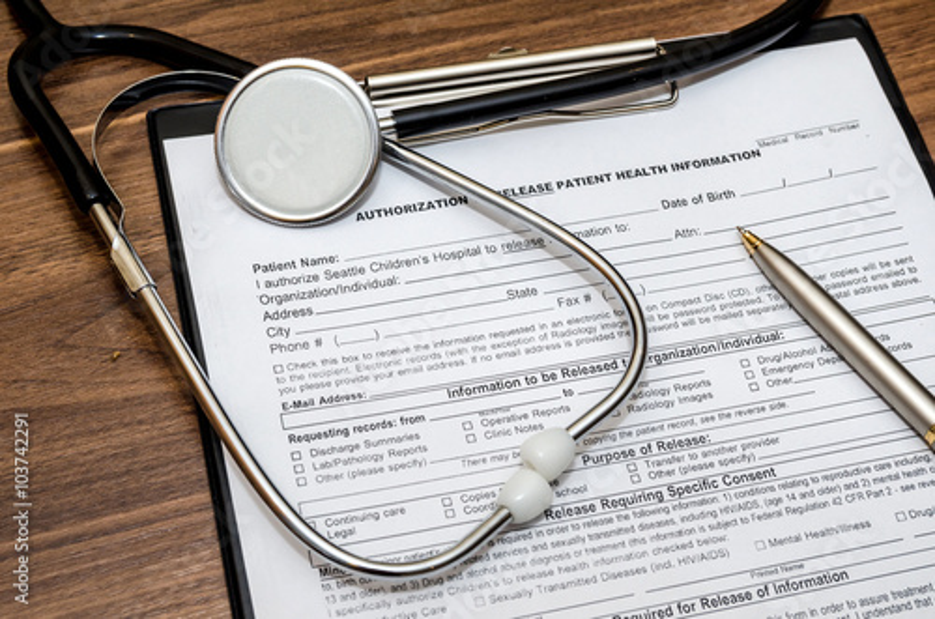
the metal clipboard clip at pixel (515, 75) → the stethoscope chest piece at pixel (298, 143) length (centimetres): 7
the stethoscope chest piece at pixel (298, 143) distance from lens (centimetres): 40
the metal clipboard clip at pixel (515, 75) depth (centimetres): 41
